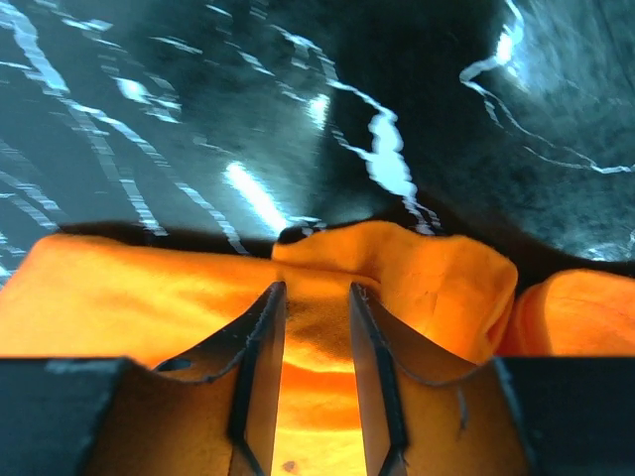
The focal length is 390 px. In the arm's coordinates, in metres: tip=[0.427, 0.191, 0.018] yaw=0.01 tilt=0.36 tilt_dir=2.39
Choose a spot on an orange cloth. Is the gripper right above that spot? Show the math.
Orange cloth: pixel (84, 297)
Going straight down, the gripper lands at: (316, 292)
Gap right in the image: about -0.114 m
Gap up in the image: about -0.025 m
Image right, in the arm's axes = (cos(yaw), sin(yaw)) = (cos(0.01), sin(0.01)) = (1.000, 0.010)
Image up, in the arm's axes = (-sin(yaw), cos(yaw)) = (-0.010, 1.000)
Move = gap right * image right + gap up * image up = -0.114 * (1.000, 0.010) + (-0.025) * (-0.010, 1.000) = (-0.114, -0.026) m
New position = tip + move = (0.427, 0.191) + (-0.114, -0.026) = (0.313, 0.165) m
Distance to move = sqrt((-0.114)^2 + (-0.026)^2) = 0.117 m
Lined up (within 0.02 m)? 0.117 >= 0.02, so no
